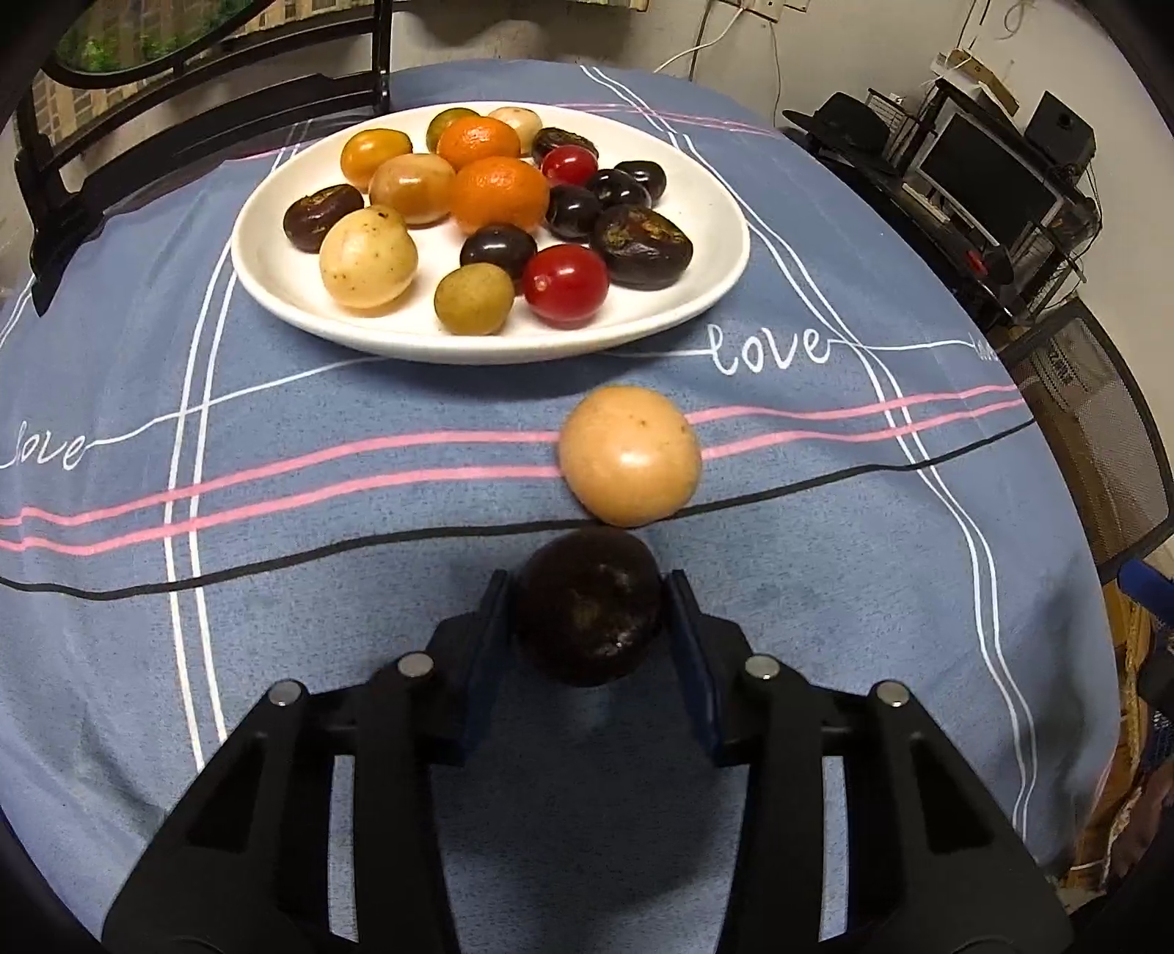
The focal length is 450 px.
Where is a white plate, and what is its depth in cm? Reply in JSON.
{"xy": [397, 336], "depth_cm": 11.7}
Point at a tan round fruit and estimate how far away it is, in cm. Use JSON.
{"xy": [629, 455], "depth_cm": 12.6}
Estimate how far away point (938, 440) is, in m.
0.183
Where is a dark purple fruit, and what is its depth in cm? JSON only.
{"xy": [572, 213], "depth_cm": 18.5}
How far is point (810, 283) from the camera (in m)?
0.222
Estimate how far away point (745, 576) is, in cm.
13.9
